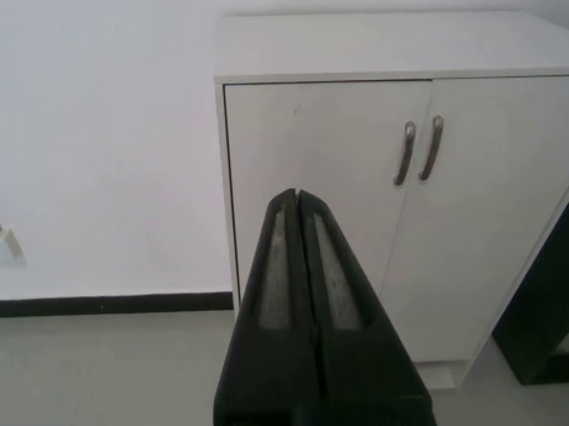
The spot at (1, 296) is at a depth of 104.9 centimeters.
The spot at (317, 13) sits 70.2 centimeters from the camera.
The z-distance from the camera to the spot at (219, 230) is 96.8 centimeters.
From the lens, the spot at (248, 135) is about 50.4 centimeters away.
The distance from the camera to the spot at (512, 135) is 55.2 centimeters.
